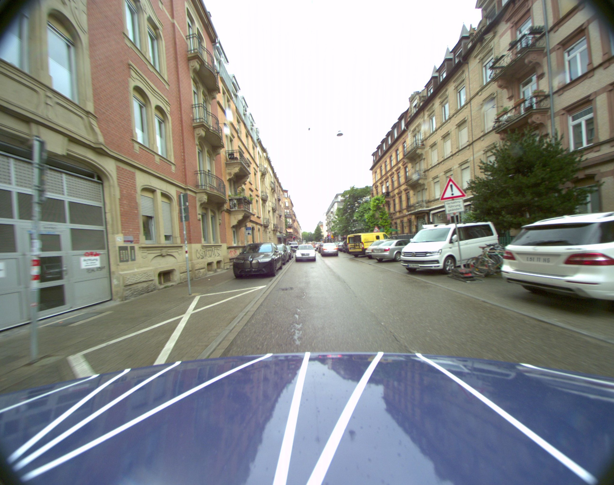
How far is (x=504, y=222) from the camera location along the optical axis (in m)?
11.8

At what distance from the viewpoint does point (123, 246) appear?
6690 millimetres

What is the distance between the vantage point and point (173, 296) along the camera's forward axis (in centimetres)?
736

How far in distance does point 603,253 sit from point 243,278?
1106cm

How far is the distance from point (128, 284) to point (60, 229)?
2452mm

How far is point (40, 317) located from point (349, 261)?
52.0ft

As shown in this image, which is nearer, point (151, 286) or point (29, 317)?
point (29, 317)

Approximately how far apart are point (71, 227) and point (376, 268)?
39.9ft

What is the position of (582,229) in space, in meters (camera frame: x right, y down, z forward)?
(4.91, -0.28, 3.86)

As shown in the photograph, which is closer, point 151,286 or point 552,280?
point 552,280

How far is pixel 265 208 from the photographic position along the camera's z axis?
101 ft

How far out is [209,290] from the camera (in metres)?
8.23

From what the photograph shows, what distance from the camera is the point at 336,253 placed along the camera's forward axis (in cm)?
2340

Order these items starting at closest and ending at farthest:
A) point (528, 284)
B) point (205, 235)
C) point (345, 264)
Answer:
point (528, 284)
point (205, 235)
point (345, 264)

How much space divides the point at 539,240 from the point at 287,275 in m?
9.23

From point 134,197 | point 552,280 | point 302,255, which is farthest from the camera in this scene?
point 302,255

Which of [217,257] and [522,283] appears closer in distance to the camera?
[522,283]

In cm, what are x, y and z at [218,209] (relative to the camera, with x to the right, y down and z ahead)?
(-571, -221, 1365)

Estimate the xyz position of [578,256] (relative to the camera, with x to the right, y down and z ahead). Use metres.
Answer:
(4.62, 0.20, 3.68)

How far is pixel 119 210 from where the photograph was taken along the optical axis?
6.66 meters

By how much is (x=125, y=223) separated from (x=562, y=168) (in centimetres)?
1847

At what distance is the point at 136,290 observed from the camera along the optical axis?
6.92 m

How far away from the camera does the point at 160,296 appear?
295 inches
